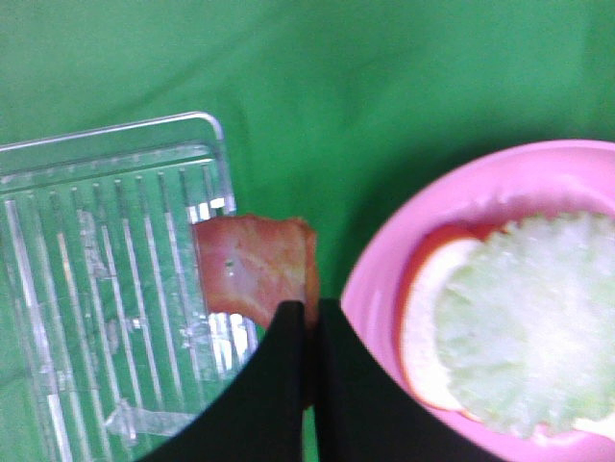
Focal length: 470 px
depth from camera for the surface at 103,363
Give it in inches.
10.0 inches
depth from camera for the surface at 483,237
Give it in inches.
9.2 inches
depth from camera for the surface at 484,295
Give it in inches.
9.1 inches
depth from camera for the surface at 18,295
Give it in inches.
9.8 inches
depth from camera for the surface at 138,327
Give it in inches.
10.0 inches
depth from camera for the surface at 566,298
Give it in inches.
9.1 inches
